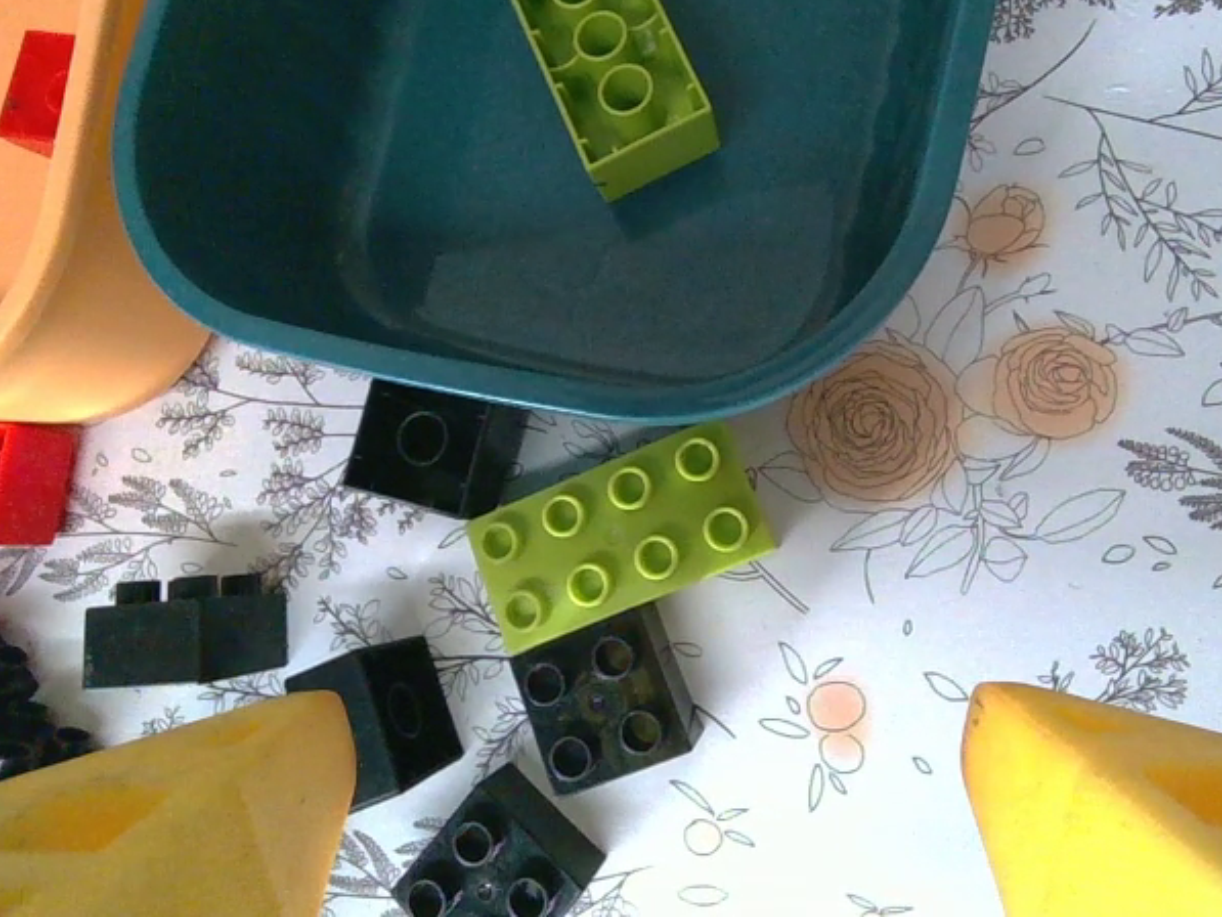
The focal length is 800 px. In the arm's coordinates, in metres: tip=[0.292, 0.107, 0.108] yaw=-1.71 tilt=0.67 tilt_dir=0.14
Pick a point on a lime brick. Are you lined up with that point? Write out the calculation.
Lime brick: at (623, 535)
Going straight down, the gripper lands at: (741, 657)
Error right in the image ≈ -0.023 m
Error up in the image ≈ 0.027 m
Image right, in the arm's axes = (cos(yaw), sin(yaw)) = (cos(-1.71), sin(-1.71)) = (-0.139, -0.990)
Image up, in the arm's axes = (-sin(yaw), cos(yaw)) = (0.990, -0.139)
Move = error right * image right + error up * image up = -0.023 * (-0.139, -0.990) + 0.027 * (0.990, -0.139) = (0.030, 0.019) m
Goal = tip + move = (0.292, 0.107) + (0.030, 0.019) = (0.322, 0.126) m
Length of the move = sqrt(0.030^2 + 0.019^2) = 0.036 m
Lined up (within 0.02 m)? 0.036 >= 0.02, so no
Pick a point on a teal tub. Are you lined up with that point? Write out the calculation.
Teal tub: at (295, 242)
Going straight down, the gripper lands at: (741, 657)
Error right in the image ≈ -0.106 m
Error up in the image ≈ 0.102 m
Image right, in the arm's axes = (cos(yaw), sin(yaw)) = (cos(-1.71), sin(-1.71)) = (-0.139, -0.990)
Image up, in the arm's axes = (-sin(yaw), cos(yaw)) = (0.990, -0.139)
Move = error right * image right + error up * image up = -0.106 * (-0.139, -0.990) + 0.102 * (0.990, -0.139) = (0.116, 0.091) m
Goal = tip + move = (0.292, 0.107) + (0.116, 0.091) = (0.408, 0.198) m
Length of the move = sqrt(0.116^2 + 0.091^2) = 0.147 m
Lined up (within 0.02 m)? 0.147 >= 0.02, so no
